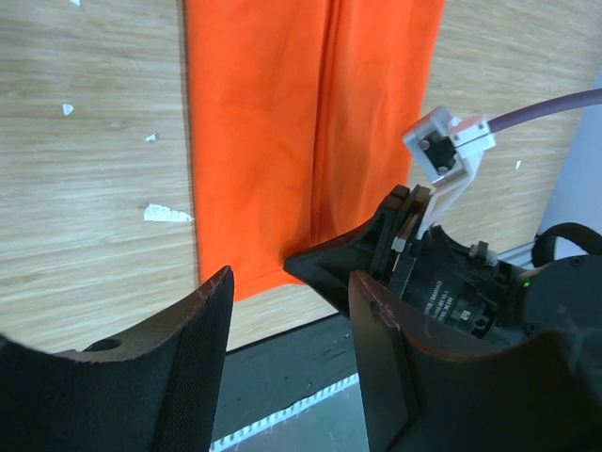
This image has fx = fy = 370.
Q: Does the camera see point [278, 32] at a greater distance than point [189, 433]? Answer yes or no.
A: yes
Q: Quick one: depth of point [25, 263] (cm)? Digits only.
A: 21.8
Q: Could you estimate how far point [116, 204] is from the camera (cm)? Digits only.
A: 23.5
Q: Of point [491, 83] and point [324, 180], which one is farther from the camera?
A: point [491, 83]
